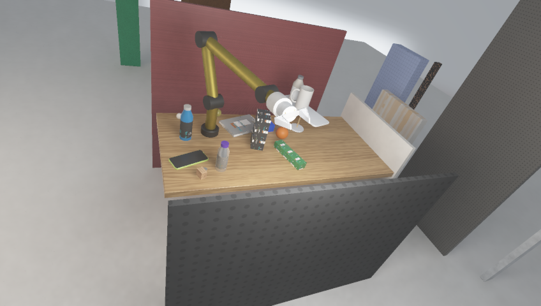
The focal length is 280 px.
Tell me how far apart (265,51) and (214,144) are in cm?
70.3

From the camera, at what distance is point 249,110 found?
6.133ft

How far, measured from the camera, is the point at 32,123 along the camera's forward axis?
1.96 metres

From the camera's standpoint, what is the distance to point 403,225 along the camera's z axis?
1.29 metres

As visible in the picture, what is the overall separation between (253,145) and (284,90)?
0.71 metres

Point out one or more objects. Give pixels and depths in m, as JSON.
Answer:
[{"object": "bottle", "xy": [296, 86], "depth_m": 1.446}, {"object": "book", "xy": [238, 125], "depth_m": 1.403}]

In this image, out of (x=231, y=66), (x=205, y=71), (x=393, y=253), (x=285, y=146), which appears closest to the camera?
(x=231, y=66)

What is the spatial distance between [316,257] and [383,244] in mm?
384

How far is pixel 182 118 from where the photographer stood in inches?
45.82

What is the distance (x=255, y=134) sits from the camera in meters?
1.25

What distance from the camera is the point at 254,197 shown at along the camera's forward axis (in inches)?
31.08

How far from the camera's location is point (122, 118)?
7.352 ft

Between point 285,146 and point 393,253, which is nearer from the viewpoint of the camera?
point 285,146

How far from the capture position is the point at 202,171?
105.8cm

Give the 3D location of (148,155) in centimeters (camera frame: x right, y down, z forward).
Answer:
(-84.9, 2.0, 198.0)

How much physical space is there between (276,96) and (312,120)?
1.573ft

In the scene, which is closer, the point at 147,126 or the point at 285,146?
the point at 285,146

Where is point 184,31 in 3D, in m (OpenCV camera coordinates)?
(-0.435, -0.611, 1.425)
